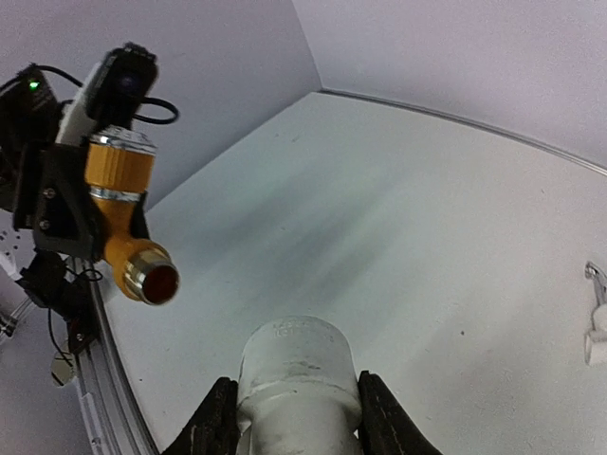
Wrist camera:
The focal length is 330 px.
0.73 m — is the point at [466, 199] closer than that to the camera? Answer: Yep
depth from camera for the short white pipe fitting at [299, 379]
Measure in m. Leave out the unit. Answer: 0.077
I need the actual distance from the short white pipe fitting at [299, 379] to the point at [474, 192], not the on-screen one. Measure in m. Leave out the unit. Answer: 0.438
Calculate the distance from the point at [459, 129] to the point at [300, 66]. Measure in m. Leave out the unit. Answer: 0.484
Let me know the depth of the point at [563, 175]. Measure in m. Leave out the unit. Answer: 0.376
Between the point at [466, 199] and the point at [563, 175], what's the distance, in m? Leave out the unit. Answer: 0.176
